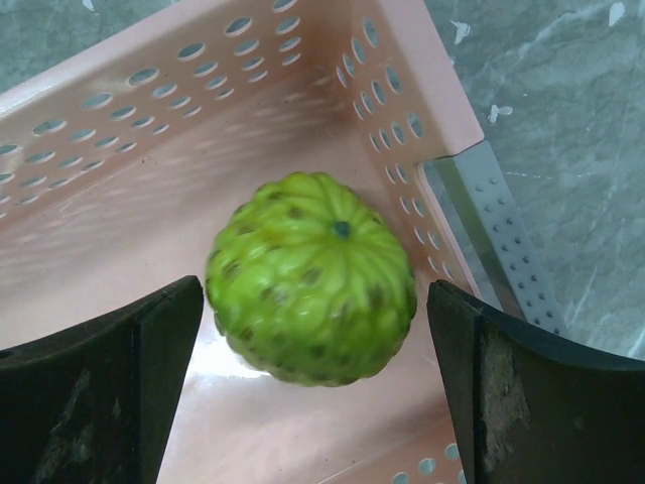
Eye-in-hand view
(1) What's the camera depth reading for the green food ball at (312,296), in centimetres? Format: JSON
Solution: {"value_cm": 11.5}
(2) Planning a pinch grasp: is the green food ball at (312,296) narrower than the 3 centimeters finger gap? Format: JSON
Solution: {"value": false}
